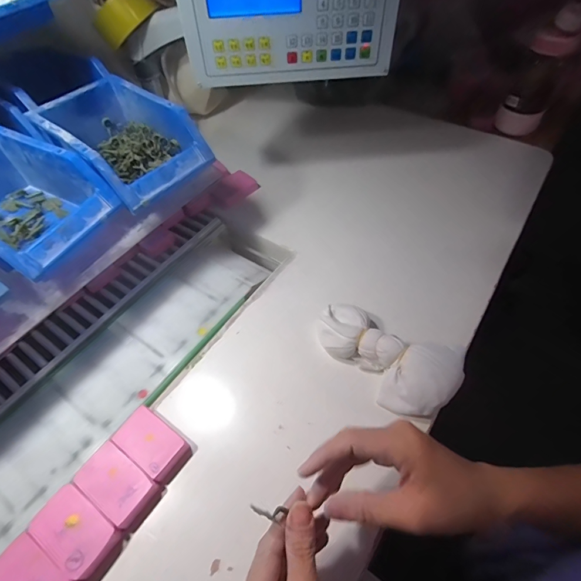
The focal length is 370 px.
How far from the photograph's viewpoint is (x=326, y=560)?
1.051 feet

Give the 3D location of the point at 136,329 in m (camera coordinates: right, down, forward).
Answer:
(-0.191, 0.048, 0.455)

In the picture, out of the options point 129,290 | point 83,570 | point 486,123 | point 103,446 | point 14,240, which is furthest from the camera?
point 486,123

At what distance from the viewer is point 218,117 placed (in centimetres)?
75.3

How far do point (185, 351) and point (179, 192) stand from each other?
0.197 metres

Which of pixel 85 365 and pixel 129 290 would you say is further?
pixel 129 290

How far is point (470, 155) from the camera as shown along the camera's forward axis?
2.029 ft

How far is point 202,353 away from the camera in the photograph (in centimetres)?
44.2

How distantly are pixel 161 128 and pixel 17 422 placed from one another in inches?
14.74

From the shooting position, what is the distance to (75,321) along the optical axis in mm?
476

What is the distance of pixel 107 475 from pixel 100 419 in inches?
2.44

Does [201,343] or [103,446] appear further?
[201,343]

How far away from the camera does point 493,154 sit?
618 millimetres

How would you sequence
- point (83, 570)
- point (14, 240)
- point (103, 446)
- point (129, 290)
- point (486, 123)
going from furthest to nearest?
point (486, 123), point (129, 290), point (14, 240), point (103, 446), point (83, 570)

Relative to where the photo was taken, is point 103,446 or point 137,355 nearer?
point 103,446

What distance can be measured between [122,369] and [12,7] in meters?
0.400

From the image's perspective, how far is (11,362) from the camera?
445mm

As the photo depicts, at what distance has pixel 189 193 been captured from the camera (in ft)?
1.544

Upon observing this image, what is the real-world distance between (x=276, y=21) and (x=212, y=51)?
0.082 m

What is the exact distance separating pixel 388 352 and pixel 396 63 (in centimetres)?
59.9

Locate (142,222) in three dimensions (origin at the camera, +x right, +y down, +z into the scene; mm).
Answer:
(-171, -78, 424)

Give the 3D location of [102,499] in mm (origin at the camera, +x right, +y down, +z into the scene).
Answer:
(-173, 192, 337)

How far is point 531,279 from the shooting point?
40.88 inches
